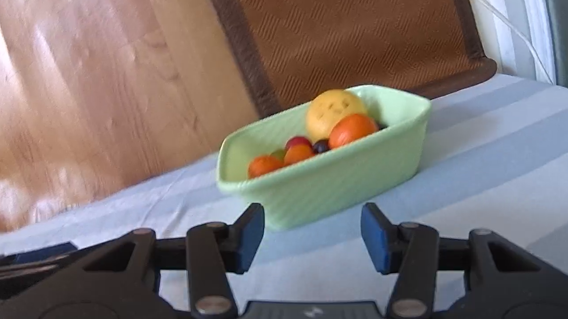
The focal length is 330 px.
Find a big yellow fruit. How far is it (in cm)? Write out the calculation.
Position in the image: (332, 106)
Opposite edges: (306, 127), (356, 95)
Apparent span = sqrt((356 - 306)^2 + (127 - 95)^2) = 59 px
Physical span ≈ 6.0 cm
Distance from the camera = focal length * physical span / apparent span = 330 * 6.0 / 59 = 33.6 cm
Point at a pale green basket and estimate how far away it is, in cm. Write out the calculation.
Position in the image: (314, 188)
Opposite edges: (227, 193), (427, 117)
Apparent span = sqrt((427 - 227)^2 + (193 - 117)^2) = 214 px
Physical span ≈ 14.8 cm
Distance from the camera = focal length * physical span / apparent span = 330 * 14.8 / 214 = 22.8 cm
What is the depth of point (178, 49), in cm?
46.6
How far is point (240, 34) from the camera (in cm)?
45.3
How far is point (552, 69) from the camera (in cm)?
39.9
